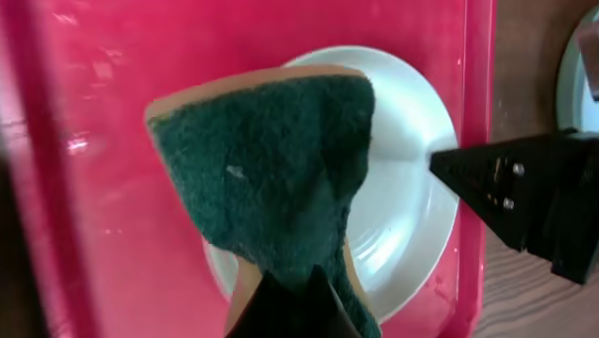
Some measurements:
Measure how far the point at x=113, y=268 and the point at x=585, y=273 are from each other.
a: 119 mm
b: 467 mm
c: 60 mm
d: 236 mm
d: 236 mm
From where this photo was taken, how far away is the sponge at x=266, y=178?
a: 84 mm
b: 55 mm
a: 84 mm
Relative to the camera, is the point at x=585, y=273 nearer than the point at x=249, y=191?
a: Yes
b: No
b: No
